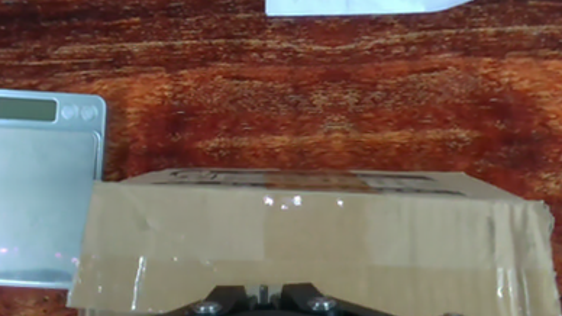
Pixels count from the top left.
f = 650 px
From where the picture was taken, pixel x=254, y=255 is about 29.3 cm away.
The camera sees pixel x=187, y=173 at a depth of 39.0 cm.
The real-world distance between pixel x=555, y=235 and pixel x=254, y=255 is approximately 24.4 cm.
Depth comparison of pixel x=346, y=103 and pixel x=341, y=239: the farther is pixel x=346, y=103.
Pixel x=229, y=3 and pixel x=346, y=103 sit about 10.3 cm from each other.
